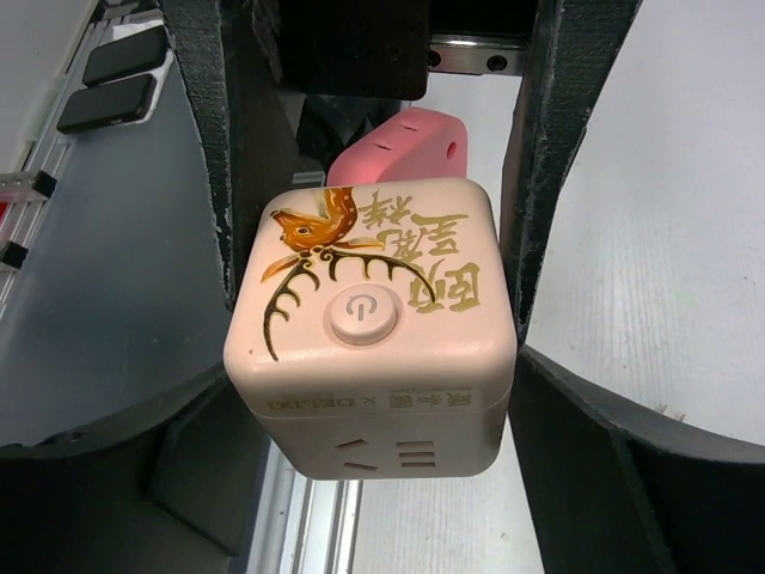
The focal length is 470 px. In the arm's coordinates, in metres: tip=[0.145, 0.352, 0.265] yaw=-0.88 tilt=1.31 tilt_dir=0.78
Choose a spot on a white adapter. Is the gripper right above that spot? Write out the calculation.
White adapter: at (371, 352)
Spot straight below the gripper: (387, 350)
Gap right in the image ≈ 0.016 m, ignoring height (the point only appears left of the landing spot because of the viewpoint)
Gap up in the image ≈ -0.020 m
Image right, in the arm's axes = (cos(yaw), sin(yaw)) = (cos(-0.88), sin(-0.88)) = (0.637, -0.771)
Image up, in the arm's axes = (-sin(yaw), cos(yaw)) = (0.771, 0.637)
Move = gap right · image right + gap up · image up = 0.016 · (0.637, -0.771) + (-0.020) · (0.771, 0.637) = (-0.005, -0.025) m
New position = tip + move = (0.145, 0.352) + (-0.005, -0.025) = (0.140, 0.327) m
Distance to move = √((-0.005)² + (-0.025)²) = 0.025 m
Lined up (within 0.02 m)? 0.025 ≥ 0.02, so no
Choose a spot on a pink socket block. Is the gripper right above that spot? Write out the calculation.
Pink socket block: at (421, 144)
Spot straight below the gripper: (387, 350)
Gap right in the image ≈ 0.019 m
Gap up in the image ≈ 0.053 m
Image right, in the arm's axes = (cos(yaw), sin(yaw)) = (cos(-0.88), sin(-0.88)) = (0.637, -0.771)
Image up, in the arm's axes = (-sin(yaw), cos(yaw)) = (0.771, 0.637)
Move = gap right · image right + gap up · image up = 0.019 · (0.637, -0.771) + 0.053 · (0.771, 0.637) = (0.053, 0.019) m
New position = tip + move = (0.145, 0.352) + (0.053, 0.019) = (0.198, 0.371) m
Distance to move = √(0.053² + 0.019²) = 0.056 m
Lined up (within 0.02 m)? 0.056 ≥ 0.02, so no
